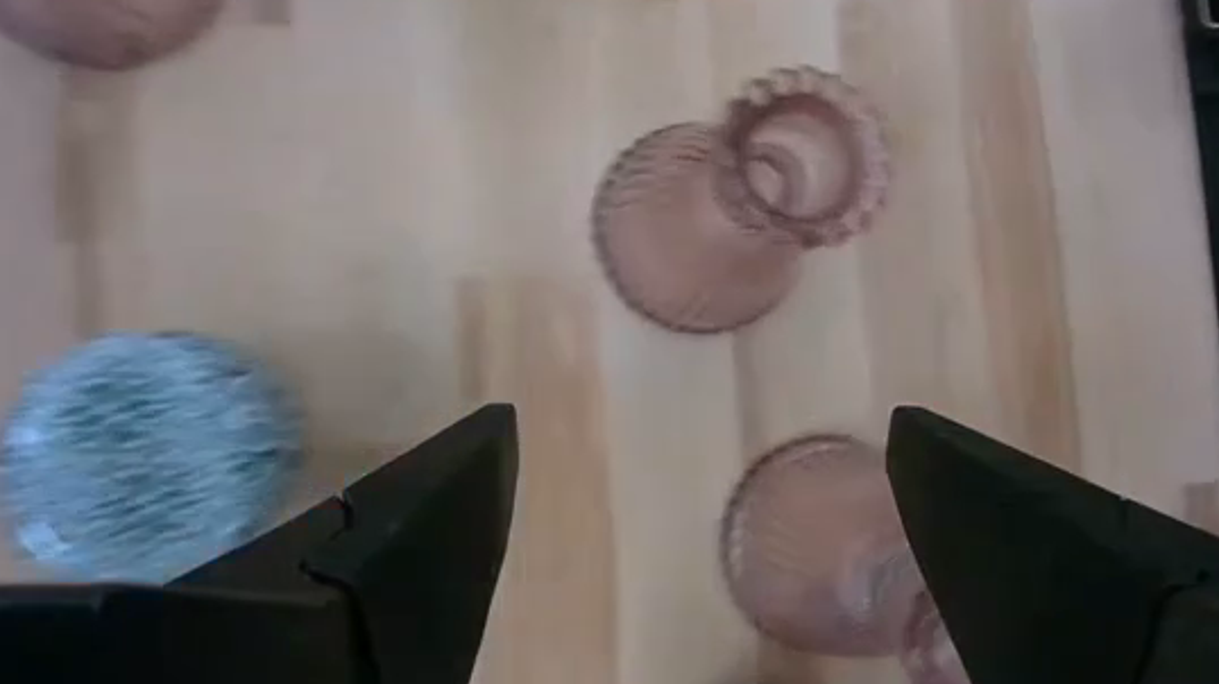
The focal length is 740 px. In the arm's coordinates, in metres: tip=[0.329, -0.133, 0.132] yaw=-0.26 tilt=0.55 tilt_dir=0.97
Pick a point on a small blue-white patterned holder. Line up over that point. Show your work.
Small blue-white patterned holder: pixel (139, 451)
Going straight down, the gripper lands at: (595, 433)
Error right in the image ~ -0.114 m
Error up in the image ~ -0.004 m
Image right, in the arm's axes = (cos(yaw), sin(yaw)) = (cos(-0.26), sin(-0.26)) = (0.966, -0.257)
Image up, in the arm's axes = (-sin(yaw), cos(yaw)) = (0.257, 0.966)
Move = error right * image right + error up * image up = -0.114 * (0.966, -0.257) + (-0.004) * (0.257, 0.966) = (-0.111, 0.025) m
Goal = tip + move = (0.329, -0.133) + (-0.111, 0.025) = (0.218, -0.108) m
Distance to move = sqrt((-0.111)**2 + 0.025**2) = 0.114 m
Lined up before moving (within 0.02 m)? 0.114 >= 0.02, so no
